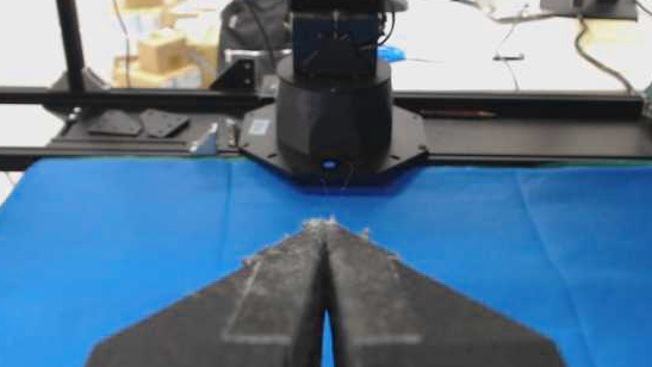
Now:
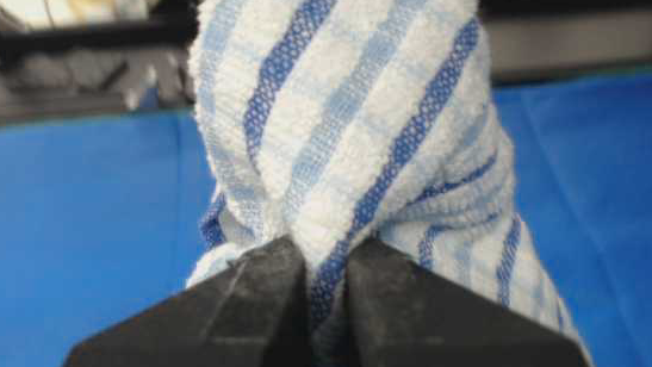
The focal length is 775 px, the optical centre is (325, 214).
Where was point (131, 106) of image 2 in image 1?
[193, 151]
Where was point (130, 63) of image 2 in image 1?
[192, 121]
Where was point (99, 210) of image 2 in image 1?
[161, 223]
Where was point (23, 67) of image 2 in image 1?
[100, 116]
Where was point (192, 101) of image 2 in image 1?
[244, 152]
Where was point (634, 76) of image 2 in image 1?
[612, 168]
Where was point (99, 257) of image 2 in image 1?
[160, 256]
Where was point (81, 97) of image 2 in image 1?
[150, 141]
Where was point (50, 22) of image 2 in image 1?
[128, 84]
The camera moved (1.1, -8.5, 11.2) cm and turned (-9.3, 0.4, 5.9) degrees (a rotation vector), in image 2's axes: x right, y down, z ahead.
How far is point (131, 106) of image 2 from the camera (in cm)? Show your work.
In image 1: (193, 151)
Lens distortion: small
Corrected for the turn = (193, 151) rotated by (9.3, -0.4, -5.9) degrees = (171, 36)
Parallax in y = 36 - 106 = -70 px
Pixels from centre = 36 - 214 = -178 px
Depth = (focal length * move down - pixels from centre * move ahead) / parallax = (775 * (-8.5) - (-178) * 11.2) / (-70) = (-6587.5 - (-1993.6)) / (-70) = -4593.9 / (-70) = 65.6 cm
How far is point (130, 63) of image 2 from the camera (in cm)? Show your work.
In image 1: (192, 121)
Lens distortion: small
Corrected for the turn = (192, 121) rotated by (9.3, -0.4, -5.9) degrees = (166, 5)
Parallax in y = 5 - 63 = -58 px
Pixels from centre = 5 - 214 = -209 px
Depth = (focal length * move down - pixels from centre * move ahead) / parallax = (775 * (-8.5) - (-209) * 11.2) / (-58) = (-6587.5 - (-2340.8)) / (-58) = -4246.7 / (-58) = 73.2 cm
